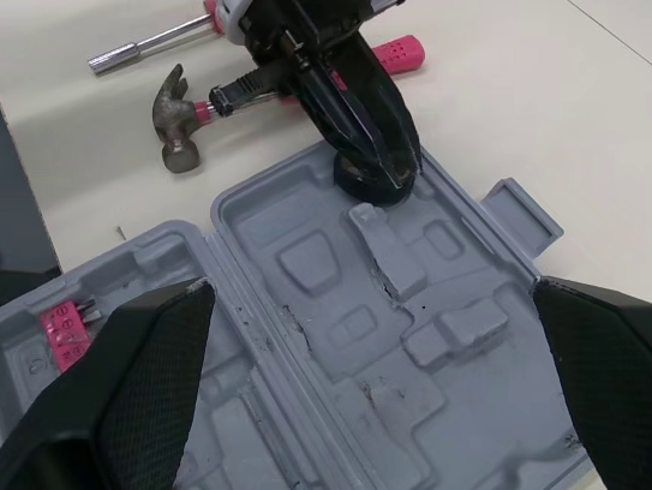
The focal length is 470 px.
The spot at (297, 10) has a depth from the camera of nineteen centimetres.
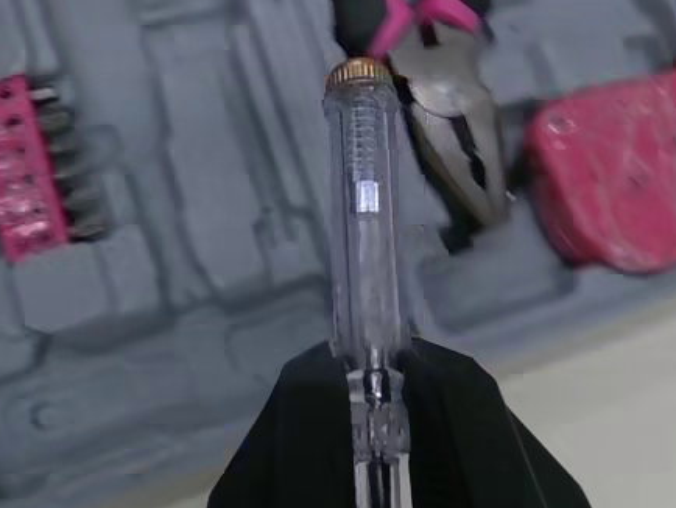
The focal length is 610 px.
The spot at (600, 176) has a depth from the camera of seventeen centimetres.
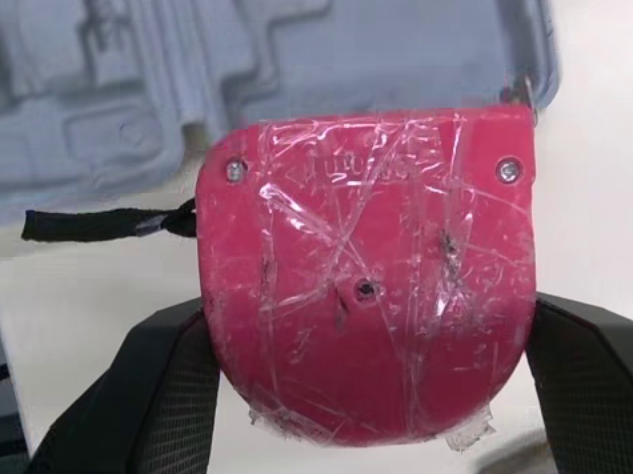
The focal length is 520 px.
The spot at (413, 346) has a depth from the camera of nine centimetres.
